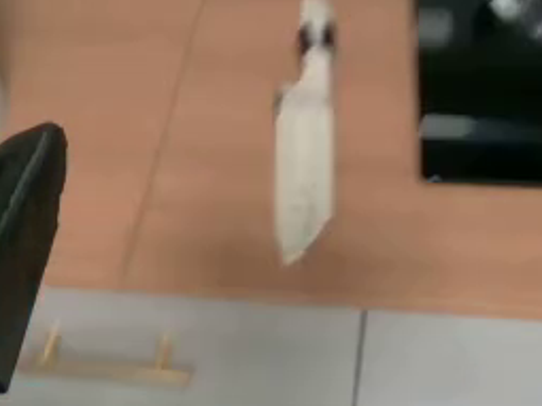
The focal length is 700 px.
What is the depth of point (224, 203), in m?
0.476
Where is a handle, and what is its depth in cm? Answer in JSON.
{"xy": [120, 370], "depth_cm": 41.2}
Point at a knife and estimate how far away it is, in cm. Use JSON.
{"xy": [305, 113], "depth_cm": 50.5}
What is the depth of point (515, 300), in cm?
42.5
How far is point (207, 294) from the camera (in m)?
0.436
